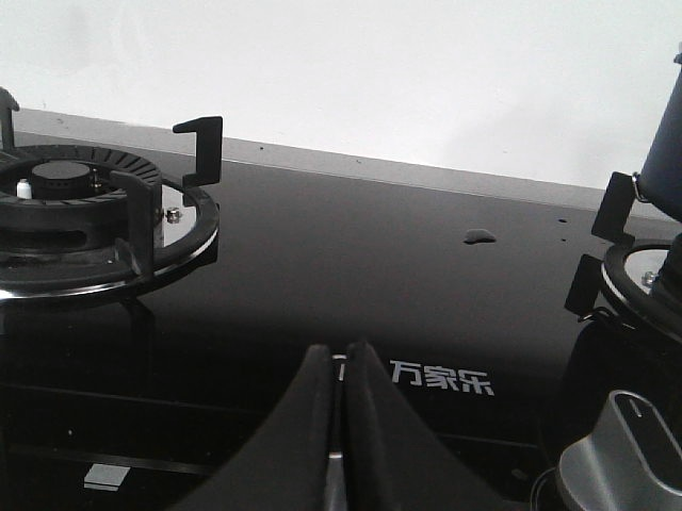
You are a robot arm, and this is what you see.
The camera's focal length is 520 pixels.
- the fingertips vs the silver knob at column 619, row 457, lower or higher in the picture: higher
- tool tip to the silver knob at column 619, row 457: 13 centimetres
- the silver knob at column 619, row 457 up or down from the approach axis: down
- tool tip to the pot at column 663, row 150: 28 centimetres
